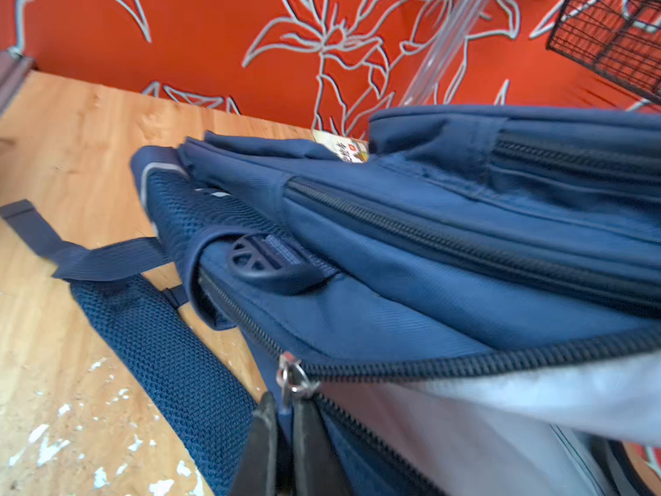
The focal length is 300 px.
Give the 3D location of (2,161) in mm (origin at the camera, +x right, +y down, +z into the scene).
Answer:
(-353, -87, 265)

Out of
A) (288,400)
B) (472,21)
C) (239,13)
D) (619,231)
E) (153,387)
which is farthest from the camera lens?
(472,21)

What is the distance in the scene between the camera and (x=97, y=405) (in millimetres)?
191

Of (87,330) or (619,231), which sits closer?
(619,231)

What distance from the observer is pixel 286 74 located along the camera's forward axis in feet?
1.882

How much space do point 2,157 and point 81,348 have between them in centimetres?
24.3

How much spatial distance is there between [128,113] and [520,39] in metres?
0.666

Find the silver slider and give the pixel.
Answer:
(291, 379)

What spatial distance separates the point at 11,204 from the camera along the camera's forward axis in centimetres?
24.2

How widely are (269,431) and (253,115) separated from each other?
2.070 feet

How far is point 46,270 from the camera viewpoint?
0.225 meters

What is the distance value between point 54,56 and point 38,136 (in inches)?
8.18

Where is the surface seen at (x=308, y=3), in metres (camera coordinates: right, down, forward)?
(-0.041, -0.401, 0.503)

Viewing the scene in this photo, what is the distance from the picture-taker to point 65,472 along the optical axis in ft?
0.541

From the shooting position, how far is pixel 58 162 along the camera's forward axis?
0.968 feet

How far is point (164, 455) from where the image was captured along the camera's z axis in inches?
7.63

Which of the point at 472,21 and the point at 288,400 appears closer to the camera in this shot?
the point at 288,400

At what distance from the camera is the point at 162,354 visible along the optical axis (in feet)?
0.670
